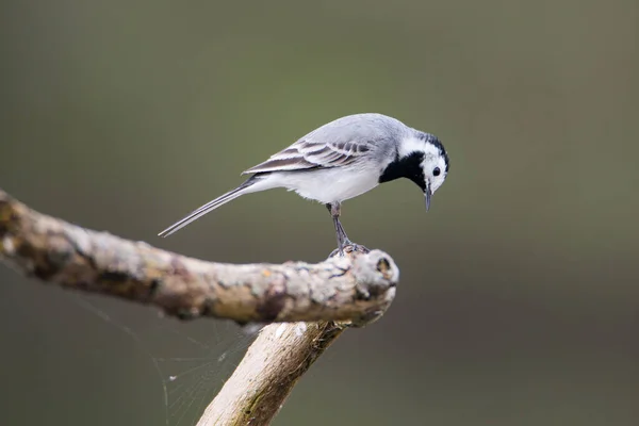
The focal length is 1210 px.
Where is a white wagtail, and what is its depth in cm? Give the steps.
Location: (344, 165)
Opposite edges: (161, 233), (440, 144)
Span in the image = sqrt((440 - 161)^2 + (233 - 144)^2) = 293 px
Actual span ≈ 16.5 cm
Distance from the camera = focal length * actual span / span in the image = 1210 * 16.5 / 293 = 68.1 cm
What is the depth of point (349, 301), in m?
0.49
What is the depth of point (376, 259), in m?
0.49
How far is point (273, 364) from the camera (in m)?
0.56
